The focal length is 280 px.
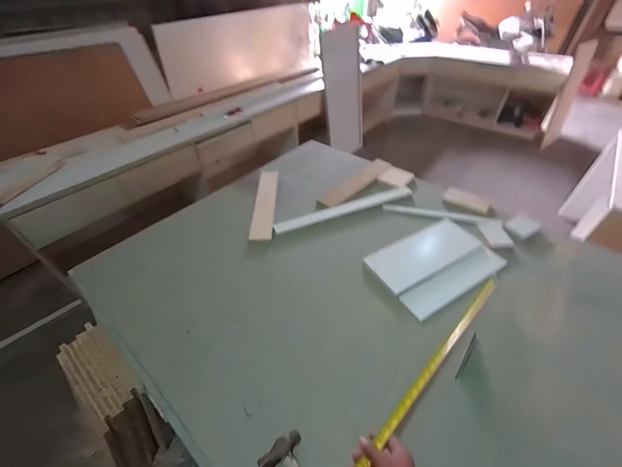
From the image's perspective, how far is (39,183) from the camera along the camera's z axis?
1.658 meters

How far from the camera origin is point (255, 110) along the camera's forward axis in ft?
7.551

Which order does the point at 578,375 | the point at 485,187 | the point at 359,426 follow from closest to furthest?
1. the point at 359,426
2. the point at 578,375
3. the point at 485,187

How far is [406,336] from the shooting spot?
74.2 centimetres

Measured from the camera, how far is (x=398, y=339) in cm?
74.1

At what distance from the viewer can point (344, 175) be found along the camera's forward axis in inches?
56.97

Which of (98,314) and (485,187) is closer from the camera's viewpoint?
(98,314)

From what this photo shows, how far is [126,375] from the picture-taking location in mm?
1015

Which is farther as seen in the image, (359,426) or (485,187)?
(485,187)

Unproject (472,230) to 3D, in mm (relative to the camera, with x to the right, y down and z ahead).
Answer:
(589, -11, 1015)

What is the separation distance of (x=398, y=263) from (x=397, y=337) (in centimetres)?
24.8

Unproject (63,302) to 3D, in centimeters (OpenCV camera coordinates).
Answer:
(-175.7, 49.1, 198.1)

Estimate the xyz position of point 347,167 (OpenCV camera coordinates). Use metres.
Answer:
(0.190, -0.344, 1.447)

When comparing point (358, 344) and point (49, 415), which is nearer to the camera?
point (358, 344)

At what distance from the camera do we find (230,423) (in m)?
0.626

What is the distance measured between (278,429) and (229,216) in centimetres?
105.0

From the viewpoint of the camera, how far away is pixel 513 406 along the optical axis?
592 millimetres

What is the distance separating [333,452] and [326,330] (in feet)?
0.869

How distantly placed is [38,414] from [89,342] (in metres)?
0.819

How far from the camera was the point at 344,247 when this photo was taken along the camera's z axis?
104.5cm

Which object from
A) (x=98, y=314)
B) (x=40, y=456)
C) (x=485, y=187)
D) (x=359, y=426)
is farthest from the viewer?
(x=485, y=187)

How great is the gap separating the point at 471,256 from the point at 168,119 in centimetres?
243.4

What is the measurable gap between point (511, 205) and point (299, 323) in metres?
2.288
